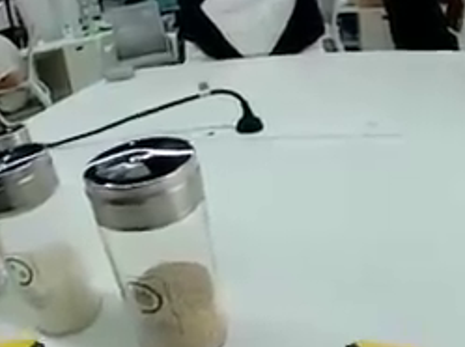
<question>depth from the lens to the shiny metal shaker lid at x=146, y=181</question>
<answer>16 cm</answer>
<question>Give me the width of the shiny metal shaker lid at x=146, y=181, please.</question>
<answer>5 cm</answer>
